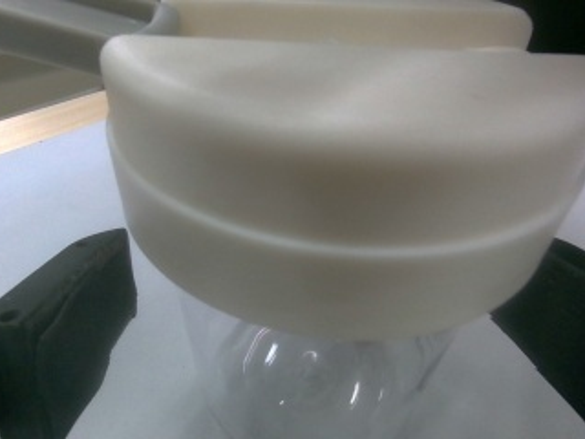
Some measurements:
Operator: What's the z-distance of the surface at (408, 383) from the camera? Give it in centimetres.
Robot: Around 14.2 centimetres.
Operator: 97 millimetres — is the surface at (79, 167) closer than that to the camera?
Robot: No.
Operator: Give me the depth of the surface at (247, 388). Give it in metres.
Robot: Somewhere near 0.136 metres.
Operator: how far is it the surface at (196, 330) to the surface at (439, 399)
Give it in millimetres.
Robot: Around 91 millimetres.
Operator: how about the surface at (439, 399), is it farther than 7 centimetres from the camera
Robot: Yes.
